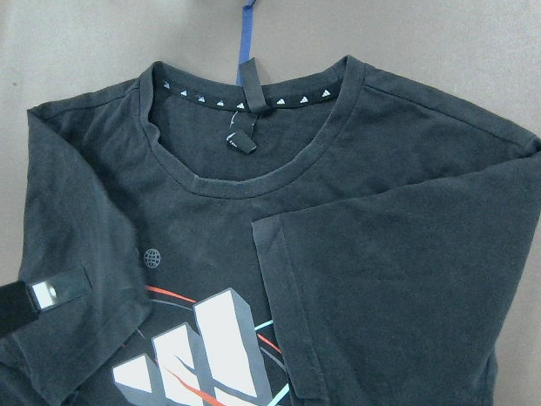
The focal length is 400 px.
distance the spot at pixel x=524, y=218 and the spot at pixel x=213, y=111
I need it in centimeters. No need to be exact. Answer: 26 cm
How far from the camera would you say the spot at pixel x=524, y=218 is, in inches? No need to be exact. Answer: 11 in
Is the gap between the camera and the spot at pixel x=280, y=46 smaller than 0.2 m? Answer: No
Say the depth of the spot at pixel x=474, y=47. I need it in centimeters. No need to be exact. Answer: 31 cm
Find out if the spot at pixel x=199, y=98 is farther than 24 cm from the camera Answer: Yes
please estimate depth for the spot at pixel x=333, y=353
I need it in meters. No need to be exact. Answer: 0.30 m
